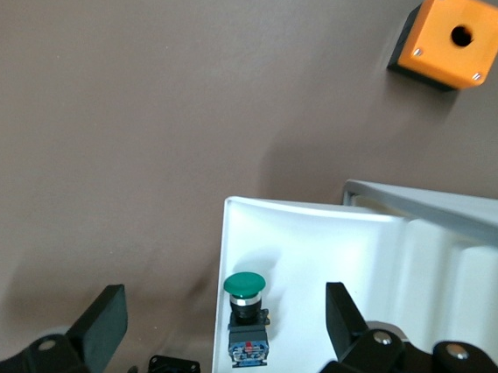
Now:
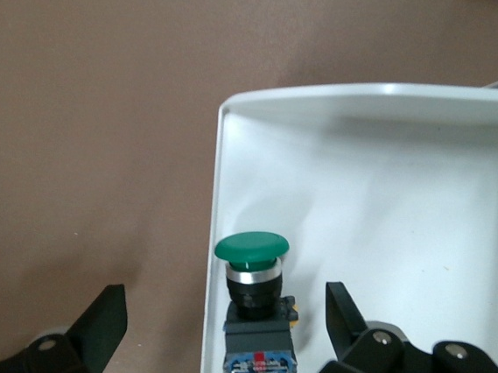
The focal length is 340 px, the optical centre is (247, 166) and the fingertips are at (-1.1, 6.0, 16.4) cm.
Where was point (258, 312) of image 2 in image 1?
[248, 320]
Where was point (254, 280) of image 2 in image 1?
[245, 303]
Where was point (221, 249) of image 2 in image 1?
[227, 286]
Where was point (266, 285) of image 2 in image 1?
[252, 306]
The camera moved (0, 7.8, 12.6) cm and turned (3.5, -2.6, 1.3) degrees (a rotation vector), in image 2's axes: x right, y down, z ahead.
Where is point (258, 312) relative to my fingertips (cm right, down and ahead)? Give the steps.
Same point in image 1: (248, 320)
Lens distortion: too large to triangulate
Estimated depth ~ 16.0 cm
Right of the camera = (x - centre x) * depth / focal length = (258 - 247) * 16.0 / 340 = 0.5 cm
Down from the camera = (y - centre y) * depth / focal length = (312 - 166) * 16.0 / 340 = 6.9 cm
Offset = (right, down, depth) - fingertips = (0.5, 6.9, 16.0) - (-1.1, 6.0, 16.4) = (1.6, 0.9, -0.4) cm
If I closed now, would that point be between the fingertips? yes
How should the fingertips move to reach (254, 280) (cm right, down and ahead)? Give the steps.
Same point in image 1: (245, 303)
Lens distortion: too large to triangulate
Estimated depth ~ 15.8 cm
Right of the camera = (x - centre x) * depth / focal length = (254 - 247) * 15.8 / 340 = 0.3 cm
Down from the camera = (y - centre y) * depth / focal length = (280 - 166) * 15.8 / 340 = 5.3 cm
Offset = (right, down, depth) - fingertips = (0.3, 5.3, 15.8) - (-1.1, 6.0, 16.4) = (1.4, -0.7, -0.6) cm
If I closed now, would that point be between the fingertips? yes
